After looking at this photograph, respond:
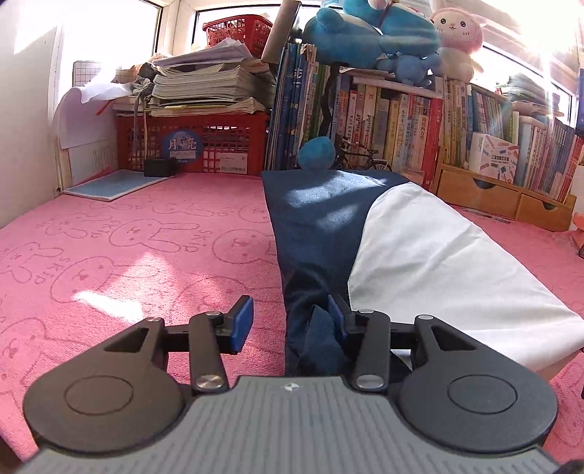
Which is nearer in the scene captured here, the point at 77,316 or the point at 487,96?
the point at 77,316

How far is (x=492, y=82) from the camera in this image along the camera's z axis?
481 millimetres

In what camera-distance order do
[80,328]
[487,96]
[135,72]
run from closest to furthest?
[80,328]
[487,96]
[135,72]

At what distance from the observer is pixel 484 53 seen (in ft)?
1.65

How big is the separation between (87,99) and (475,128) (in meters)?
0.82

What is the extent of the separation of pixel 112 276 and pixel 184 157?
1.318 feet

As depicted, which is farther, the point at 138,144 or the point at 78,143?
the point at 138,144

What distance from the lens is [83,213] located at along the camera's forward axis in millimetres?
318

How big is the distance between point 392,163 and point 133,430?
60.5cm

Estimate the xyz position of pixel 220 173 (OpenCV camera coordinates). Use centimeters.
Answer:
(-14.6, -13.1, 54.1)

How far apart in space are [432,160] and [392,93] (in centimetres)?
16.8

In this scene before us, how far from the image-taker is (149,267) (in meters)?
0.22

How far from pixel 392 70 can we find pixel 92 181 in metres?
0.68

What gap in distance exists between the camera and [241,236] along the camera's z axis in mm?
300

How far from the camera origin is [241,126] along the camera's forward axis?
0.50m

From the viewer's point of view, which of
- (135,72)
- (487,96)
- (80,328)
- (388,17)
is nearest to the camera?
(80,328)

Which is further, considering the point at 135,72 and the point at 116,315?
the point at 135,72

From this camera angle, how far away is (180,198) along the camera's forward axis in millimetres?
397

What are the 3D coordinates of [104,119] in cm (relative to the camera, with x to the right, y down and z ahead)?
(-42.6, -26.7, 47.3)

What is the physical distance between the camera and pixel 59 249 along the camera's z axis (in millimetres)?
224

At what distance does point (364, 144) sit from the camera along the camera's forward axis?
536 mm

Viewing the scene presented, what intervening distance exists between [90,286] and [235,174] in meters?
0.40

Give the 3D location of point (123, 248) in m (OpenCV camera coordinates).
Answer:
(-0.175, 0.012, 0.247)
